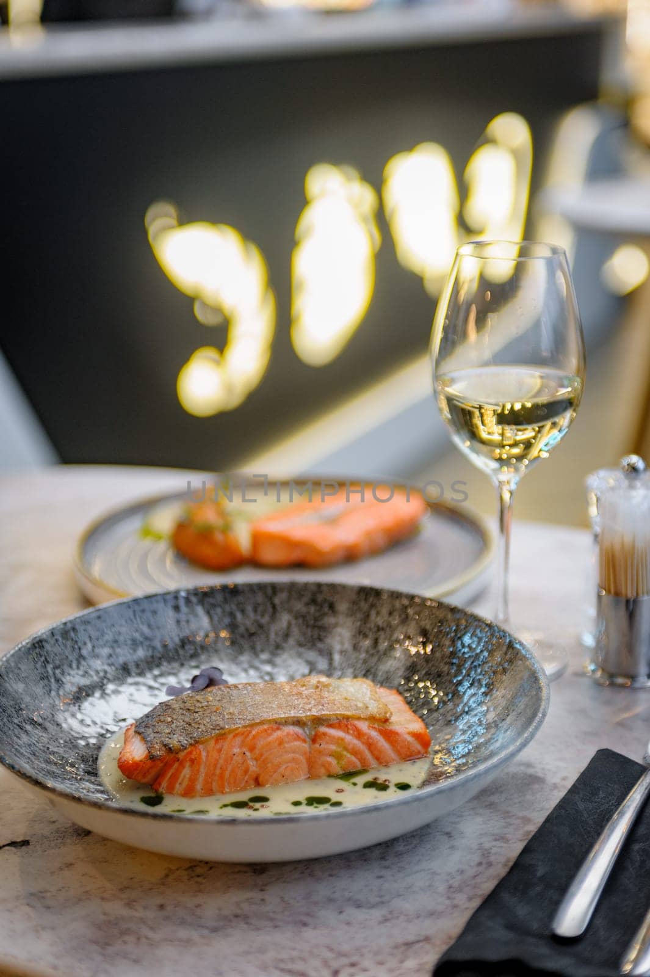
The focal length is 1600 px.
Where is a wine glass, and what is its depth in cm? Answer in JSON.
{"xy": [508, 372], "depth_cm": 83.7}
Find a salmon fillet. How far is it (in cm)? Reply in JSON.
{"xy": [272, 742], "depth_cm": 70.1}
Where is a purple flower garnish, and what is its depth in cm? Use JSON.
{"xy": [199, 682], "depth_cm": 75.8}
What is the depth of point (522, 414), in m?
0.840
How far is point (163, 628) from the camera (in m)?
0.831
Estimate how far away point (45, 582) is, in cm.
101.5
